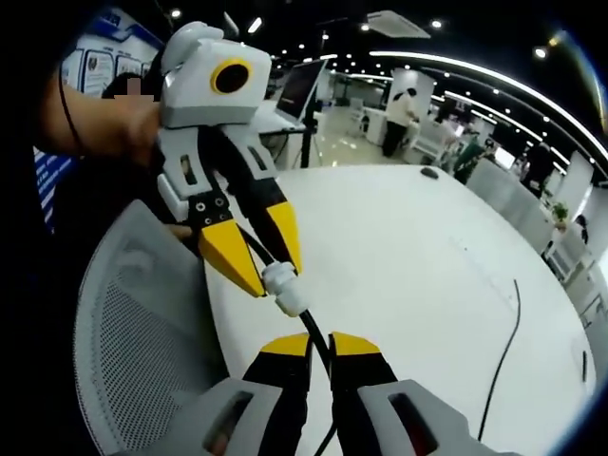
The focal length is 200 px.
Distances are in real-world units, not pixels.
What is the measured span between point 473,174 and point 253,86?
4.069 feet

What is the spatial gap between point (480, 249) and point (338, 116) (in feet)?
17.302

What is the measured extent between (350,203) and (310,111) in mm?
414

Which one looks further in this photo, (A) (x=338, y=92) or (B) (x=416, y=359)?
(A) (x=338, y=92)

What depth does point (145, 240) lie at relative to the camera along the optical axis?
21.4 centimetres

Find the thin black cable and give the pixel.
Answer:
(310,330)

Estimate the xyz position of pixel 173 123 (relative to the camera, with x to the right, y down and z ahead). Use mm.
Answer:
(-90, -73, 91)

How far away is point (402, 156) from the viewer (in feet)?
11.508

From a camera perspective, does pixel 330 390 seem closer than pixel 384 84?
Yes

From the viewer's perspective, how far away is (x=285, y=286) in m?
0.108

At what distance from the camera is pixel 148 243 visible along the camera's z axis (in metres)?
0.219

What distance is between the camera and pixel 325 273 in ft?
1.140

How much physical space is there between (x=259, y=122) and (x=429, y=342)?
78.8 centimetres

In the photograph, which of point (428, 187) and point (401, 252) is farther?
point (428, 187)

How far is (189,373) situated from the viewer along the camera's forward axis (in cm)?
17.3

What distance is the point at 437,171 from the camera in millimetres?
937

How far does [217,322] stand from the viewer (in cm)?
25.2

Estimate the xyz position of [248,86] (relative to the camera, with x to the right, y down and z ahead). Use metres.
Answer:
(-0.044, -0.102, 0.105)
